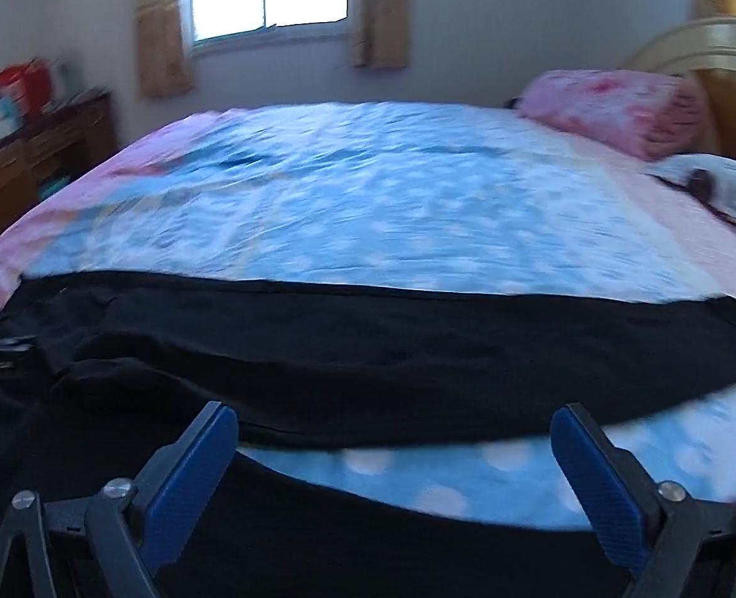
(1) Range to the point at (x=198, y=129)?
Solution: 1071 mm
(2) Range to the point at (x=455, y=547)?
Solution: 179 mm
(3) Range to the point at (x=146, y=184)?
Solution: 683 mm
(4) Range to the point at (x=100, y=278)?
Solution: 409 mm
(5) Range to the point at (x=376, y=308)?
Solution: 353 mm
